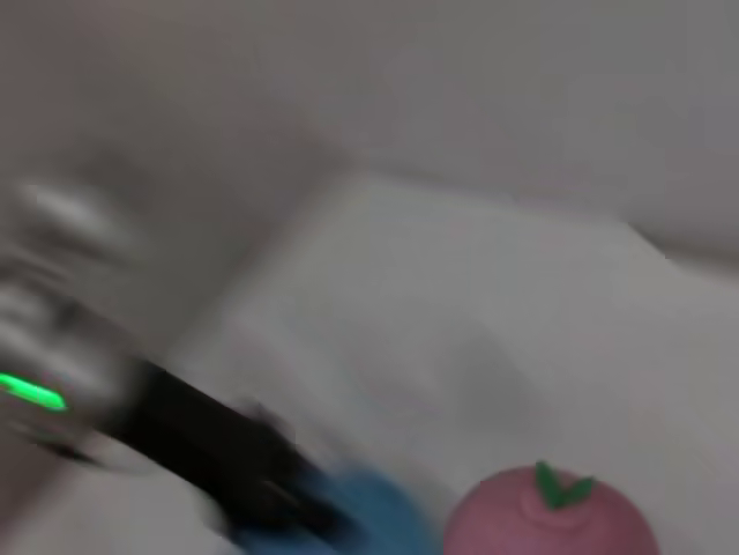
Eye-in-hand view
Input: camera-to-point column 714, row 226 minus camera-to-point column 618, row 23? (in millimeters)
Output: ~78 millimetres
